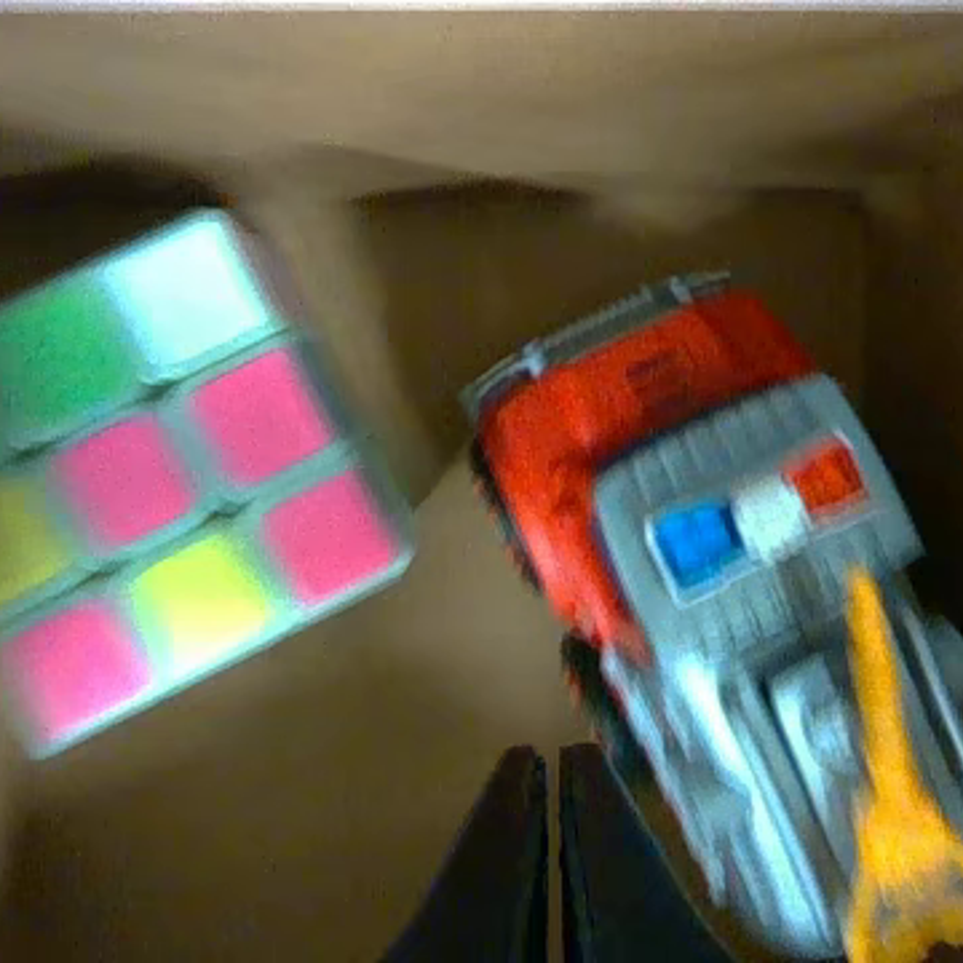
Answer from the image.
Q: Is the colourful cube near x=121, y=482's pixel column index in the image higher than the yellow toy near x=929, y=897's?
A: no
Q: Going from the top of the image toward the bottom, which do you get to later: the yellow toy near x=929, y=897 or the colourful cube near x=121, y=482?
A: the yellow toy
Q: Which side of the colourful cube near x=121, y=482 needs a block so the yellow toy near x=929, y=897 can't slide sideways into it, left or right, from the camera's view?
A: right
